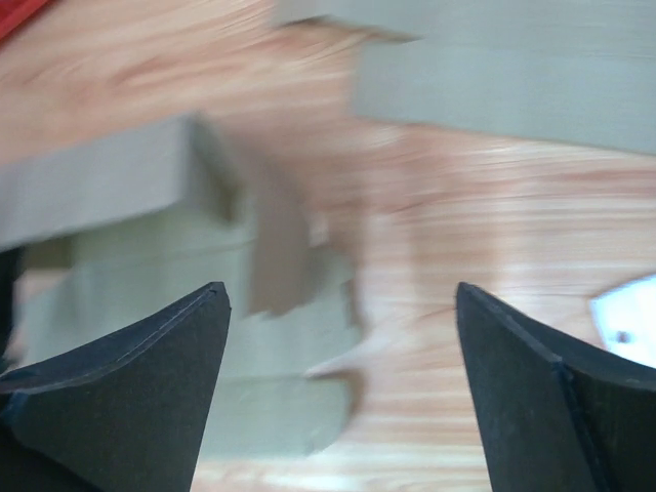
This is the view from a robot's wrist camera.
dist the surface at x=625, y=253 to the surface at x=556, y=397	19 cm
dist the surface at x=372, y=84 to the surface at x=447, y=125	5 cm
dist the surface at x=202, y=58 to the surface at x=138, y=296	17 cm
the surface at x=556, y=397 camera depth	8 cm
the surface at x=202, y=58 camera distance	30 cm
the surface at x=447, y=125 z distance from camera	25 cm
